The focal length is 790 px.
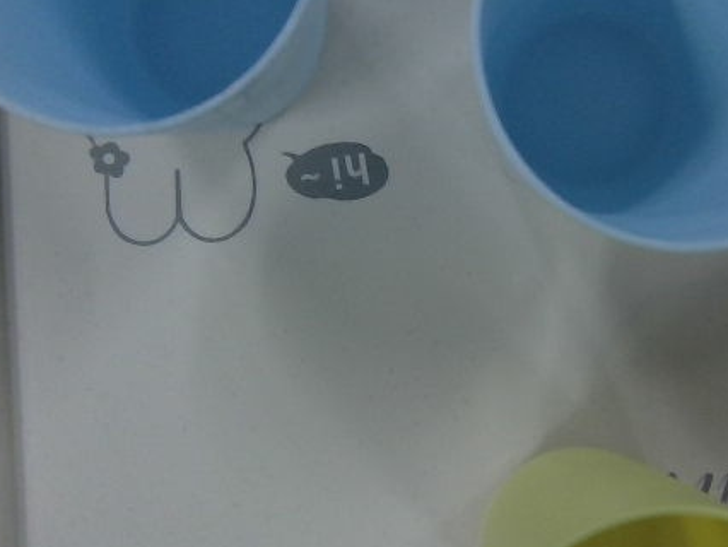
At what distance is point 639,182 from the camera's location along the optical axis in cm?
20.9

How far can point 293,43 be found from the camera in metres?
0.147

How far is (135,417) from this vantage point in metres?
0.229

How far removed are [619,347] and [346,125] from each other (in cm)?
9.9

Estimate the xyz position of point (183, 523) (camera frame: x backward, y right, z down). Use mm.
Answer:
(-230, -51, 71)

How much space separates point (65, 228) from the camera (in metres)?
0.227

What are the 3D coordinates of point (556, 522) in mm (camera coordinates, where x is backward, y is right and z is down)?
(-155, 38, 49)

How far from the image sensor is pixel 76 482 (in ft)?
0.757

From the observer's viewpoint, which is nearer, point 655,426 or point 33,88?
point 33,88

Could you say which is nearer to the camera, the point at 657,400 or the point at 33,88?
the point at 33,88

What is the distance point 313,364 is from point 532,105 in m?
0.094

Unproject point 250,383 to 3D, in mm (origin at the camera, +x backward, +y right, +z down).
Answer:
(-227, -32, 31)

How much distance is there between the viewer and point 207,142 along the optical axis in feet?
0.732

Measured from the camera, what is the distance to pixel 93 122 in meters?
0.146

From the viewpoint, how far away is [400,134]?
221 millimetres

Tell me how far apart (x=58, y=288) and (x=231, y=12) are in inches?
3.55

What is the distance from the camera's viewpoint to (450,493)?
0.226 m

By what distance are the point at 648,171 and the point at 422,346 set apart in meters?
0.078

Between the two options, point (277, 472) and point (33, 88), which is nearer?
point (33, 88)

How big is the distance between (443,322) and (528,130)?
58mm

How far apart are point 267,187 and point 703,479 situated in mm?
149
